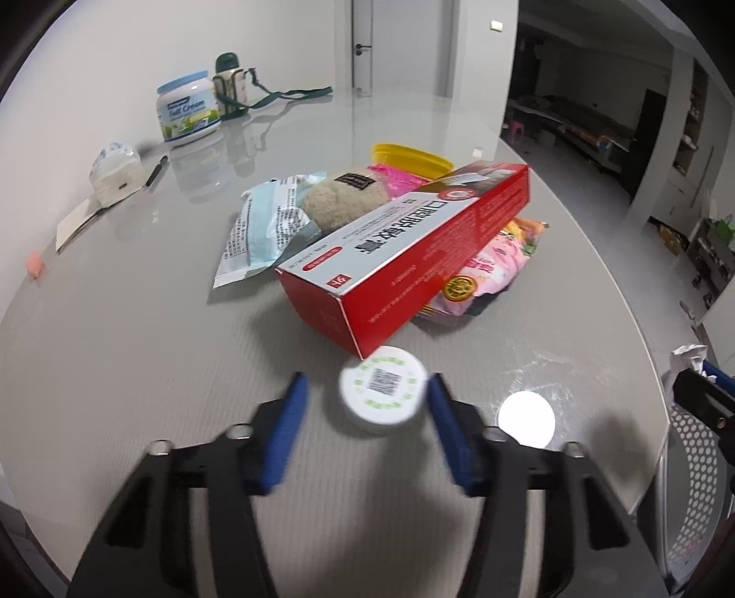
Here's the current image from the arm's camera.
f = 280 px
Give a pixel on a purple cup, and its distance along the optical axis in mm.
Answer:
not in this picture
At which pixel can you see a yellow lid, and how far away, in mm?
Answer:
(x=409, y=154), 195 millimetres
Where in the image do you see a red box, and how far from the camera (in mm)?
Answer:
(x=404, y=251), 112 millimetres
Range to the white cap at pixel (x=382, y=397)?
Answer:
113 millimetres
